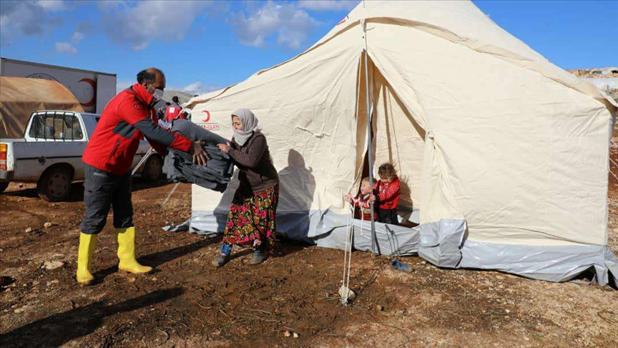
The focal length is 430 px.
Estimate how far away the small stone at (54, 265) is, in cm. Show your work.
Edge pixels: (42, 265), (64, 264)
True span ≈ 22.3 cm
Span in the image = sqrt((64 - 42)^2 + (265 - 264)^2) = 22 px
Depth = focal length * true span / span in the image = 430 * 22.3 / 22 = 435.9 cm
